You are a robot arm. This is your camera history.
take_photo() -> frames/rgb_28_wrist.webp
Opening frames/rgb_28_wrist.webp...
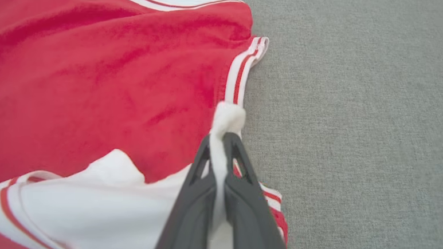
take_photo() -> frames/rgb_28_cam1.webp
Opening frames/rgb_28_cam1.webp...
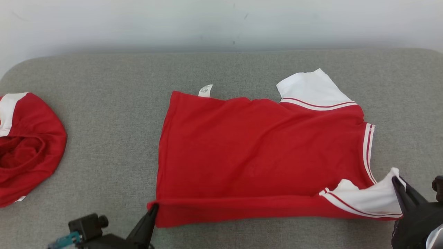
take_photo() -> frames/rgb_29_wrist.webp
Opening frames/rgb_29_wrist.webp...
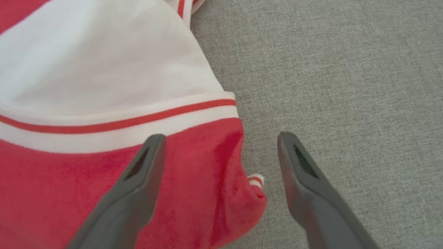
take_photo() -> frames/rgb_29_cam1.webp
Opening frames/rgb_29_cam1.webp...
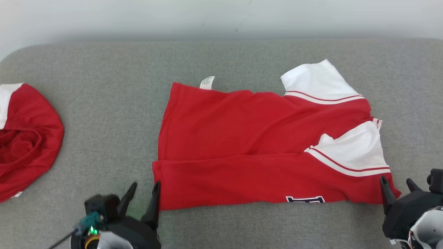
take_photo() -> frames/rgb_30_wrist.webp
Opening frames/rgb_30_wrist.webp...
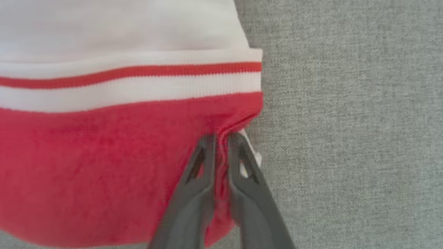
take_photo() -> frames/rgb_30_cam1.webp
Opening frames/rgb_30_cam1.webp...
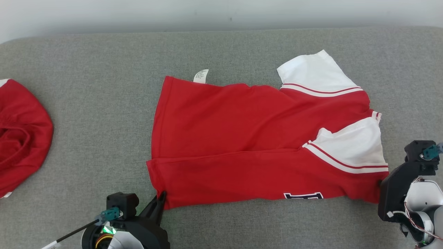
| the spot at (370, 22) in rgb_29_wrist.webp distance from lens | 18.1 centimetres |
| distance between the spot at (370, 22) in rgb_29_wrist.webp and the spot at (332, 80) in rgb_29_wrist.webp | 5.4 centimetres |
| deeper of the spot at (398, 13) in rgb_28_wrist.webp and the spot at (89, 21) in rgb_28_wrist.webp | The spot at (398, 13) in rgb_28_wrist.webp |
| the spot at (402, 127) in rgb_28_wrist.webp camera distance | 23.5 centimetres |
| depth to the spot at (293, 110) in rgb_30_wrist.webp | 11.6 centimetres |
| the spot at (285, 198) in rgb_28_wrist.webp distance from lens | 20.1 centimetres |
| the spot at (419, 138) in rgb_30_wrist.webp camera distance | 12.0 centimetres |
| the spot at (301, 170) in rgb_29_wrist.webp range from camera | 9.0 centimetres |
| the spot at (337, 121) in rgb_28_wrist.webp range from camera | 23.3 centimetres |
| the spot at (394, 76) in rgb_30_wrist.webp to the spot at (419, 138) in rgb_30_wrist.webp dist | 3.0 centimetres |
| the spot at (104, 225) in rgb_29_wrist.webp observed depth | 7.1 centimetres |
